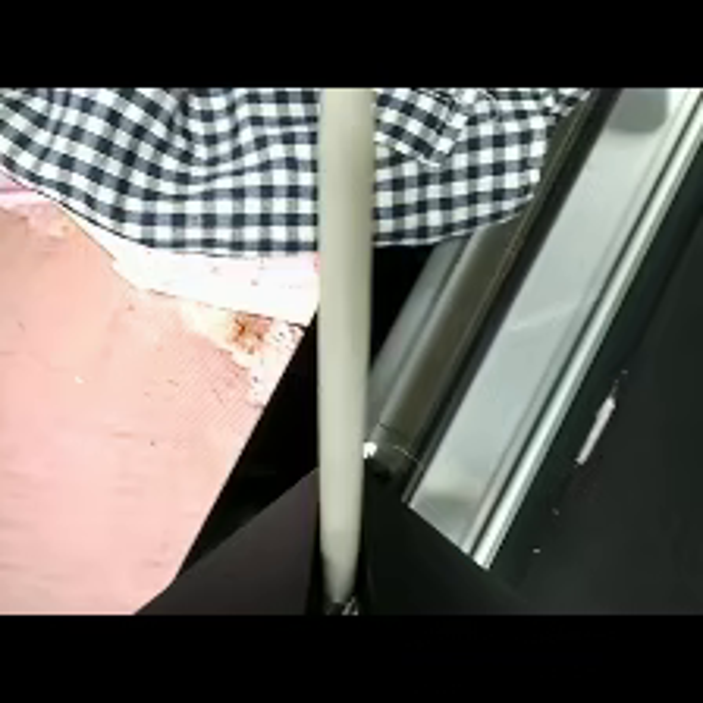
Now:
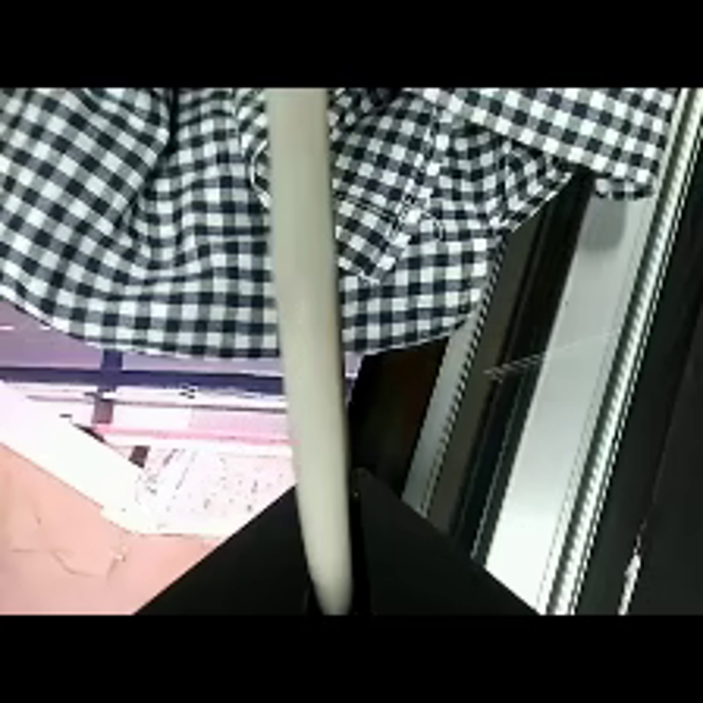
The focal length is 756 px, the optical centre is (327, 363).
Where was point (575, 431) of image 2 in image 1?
[571, 308]
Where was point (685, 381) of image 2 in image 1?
[688, 266]
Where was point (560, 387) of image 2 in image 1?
[564, 262]
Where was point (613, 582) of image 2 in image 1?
[575, 441]
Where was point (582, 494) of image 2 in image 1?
[564, 368]
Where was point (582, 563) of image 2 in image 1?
[549, 430]
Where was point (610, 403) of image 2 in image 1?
[610, 287]
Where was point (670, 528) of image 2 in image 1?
[641, 400]
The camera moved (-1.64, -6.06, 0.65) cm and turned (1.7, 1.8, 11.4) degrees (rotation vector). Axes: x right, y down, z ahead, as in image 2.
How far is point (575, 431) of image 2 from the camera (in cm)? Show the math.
In image 1: (571, 308)
Lens distortion: small
Corrected for the turn = (571, 308) rotated by (-1.7, -1.8, -11.4) degrees = (531, 287)
Parallax in y = 287 - 431 = -144 px
Pixels from centre = 287 - 363 = -76 px
Depth = (focal length * move down - pixels from centre * move ahead) / parallax = (756 * (-6.06) - (-76) * 0.65) / (-144) = (-4581.36 - (-49.4)) / (-144) = -4531.96 / (-144) = 31.5 cm
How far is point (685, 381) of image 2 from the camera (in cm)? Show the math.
In image 1: (688, 266)
Lens distortion: small
Corrected for the turn = (688, 266) rotated by (-1.7, -1.8, -11.4) degrees = (634, 224)
Parallax in y = 224 - 381 = -157 px
Pixels from centre = 224 - 363 = -139 px
Depth = (focal length * move down - pixels from centre * move ahead) / parallax = (756 * (-6.06) - (-139) * 0.65) / (-157) = (-4581.36 - (-90.35)) / (-157) = -4491.01 / (-157) = 28.6 cm
